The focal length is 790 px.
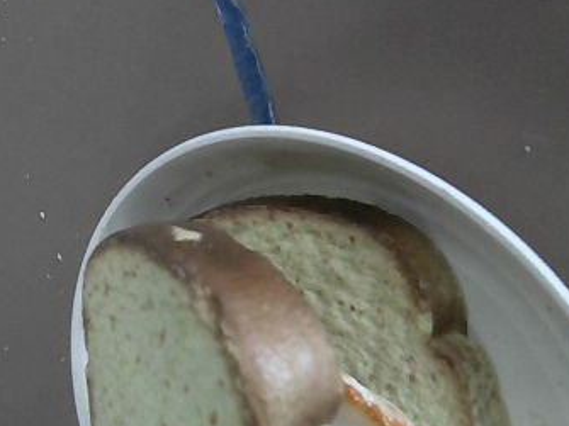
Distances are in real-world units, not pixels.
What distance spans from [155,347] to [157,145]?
13.4 centimetres

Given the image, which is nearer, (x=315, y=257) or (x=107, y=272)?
(x=107, y=272)

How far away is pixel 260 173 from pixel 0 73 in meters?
0.160

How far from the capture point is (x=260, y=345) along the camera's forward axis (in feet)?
0.457

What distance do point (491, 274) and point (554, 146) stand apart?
0.118 feet

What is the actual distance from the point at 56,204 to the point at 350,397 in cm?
16.8

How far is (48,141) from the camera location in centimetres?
31.8

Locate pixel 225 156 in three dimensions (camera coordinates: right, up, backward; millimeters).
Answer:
(-17, 16, -227)

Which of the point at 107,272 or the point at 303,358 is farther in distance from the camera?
the point at 107,272

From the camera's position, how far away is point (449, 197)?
8.12 inches

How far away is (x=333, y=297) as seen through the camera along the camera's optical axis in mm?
215

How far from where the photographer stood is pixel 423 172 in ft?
0.673

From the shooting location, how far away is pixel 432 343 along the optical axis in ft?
0.665

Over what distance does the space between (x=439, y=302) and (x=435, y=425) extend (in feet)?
0.103

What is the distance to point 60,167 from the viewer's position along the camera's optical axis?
31.6 cm

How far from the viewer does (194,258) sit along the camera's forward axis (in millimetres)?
150

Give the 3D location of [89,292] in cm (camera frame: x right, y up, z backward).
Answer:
(-4.5, -1.8, -17.8)

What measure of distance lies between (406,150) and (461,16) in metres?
0.039

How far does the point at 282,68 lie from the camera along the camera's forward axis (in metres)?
0.240

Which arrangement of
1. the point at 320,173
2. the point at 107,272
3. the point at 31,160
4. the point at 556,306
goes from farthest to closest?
1. the point at 31,160
2. the point at 320,173
3. the point at 556,306
4. the point at 107,272

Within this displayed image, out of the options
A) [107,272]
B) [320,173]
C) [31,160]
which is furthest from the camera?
[31,160]

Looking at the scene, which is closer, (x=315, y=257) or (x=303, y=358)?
(x=303, y=358)

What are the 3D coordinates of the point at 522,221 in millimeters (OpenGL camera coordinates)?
(60, -2, -206)
